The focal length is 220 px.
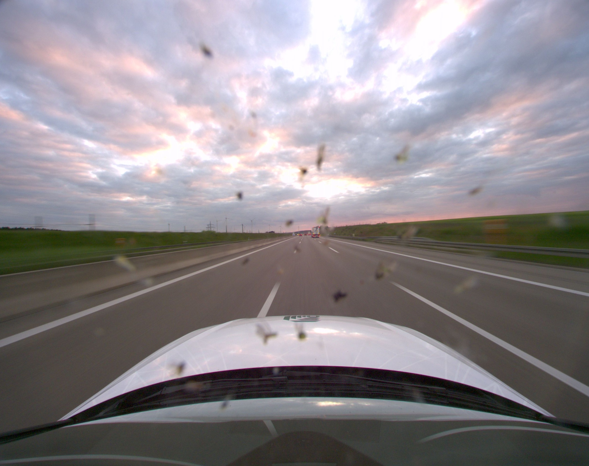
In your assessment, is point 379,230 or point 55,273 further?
point 379,230

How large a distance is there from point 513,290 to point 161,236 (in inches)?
2064

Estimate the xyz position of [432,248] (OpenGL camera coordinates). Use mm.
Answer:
(10658, -1345, -17562)

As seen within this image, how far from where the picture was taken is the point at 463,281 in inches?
259

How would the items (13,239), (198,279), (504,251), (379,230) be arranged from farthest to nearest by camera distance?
1. (379,230)
2. (13,239)
3. (504,251)
4. (198,279)

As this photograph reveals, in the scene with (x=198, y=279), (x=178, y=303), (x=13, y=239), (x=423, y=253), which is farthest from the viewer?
(x=13, y=239)

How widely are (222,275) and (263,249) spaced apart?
13831 mm

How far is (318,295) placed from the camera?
17.7 ft

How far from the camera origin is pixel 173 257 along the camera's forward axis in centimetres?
973

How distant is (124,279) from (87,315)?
2.88 meters

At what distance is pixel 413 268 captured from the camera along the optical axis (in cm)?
895

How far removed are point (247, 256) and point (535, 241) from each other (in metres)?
17.0

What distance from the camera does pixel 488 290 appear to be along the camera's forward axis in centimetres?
550

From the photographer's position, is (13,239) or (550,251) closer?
(550,251)

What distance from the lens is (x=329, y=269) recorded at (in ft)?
30.8

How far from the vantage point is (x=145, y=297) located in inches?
216

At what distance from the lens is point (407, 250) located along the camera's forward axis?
18.0 m

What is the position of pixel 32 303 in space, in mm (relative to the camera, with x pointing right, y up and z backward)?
(-5487, -1453, -4548)

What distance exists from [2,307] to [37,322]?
846mm

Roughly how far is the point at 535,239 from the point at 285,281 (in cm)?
1442

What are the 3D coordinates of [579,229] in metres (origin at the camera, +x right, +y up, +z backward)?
(13.91, 0.12, -10.91)

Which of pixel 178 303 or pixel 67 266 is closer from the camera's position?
pixel 178 303

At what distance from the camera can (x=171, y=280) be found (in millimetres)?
7553
